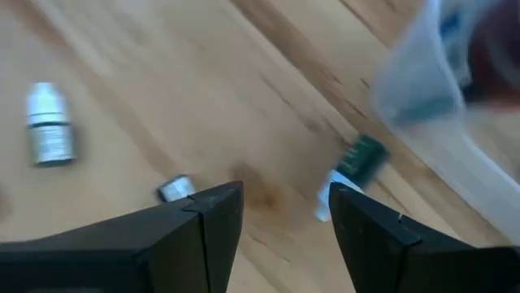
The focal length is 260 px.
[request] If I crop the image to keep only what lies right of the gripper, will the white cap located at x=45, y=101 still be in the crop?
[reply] no
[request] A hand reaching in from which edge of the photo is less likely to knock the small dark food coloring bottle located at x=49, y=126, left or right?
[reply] right
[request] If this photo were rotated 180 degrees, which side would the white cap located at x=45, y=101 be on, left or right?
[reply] right
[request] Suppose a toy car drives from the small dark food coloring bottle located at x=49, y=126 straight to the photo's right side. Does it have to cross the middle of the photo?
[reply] yes
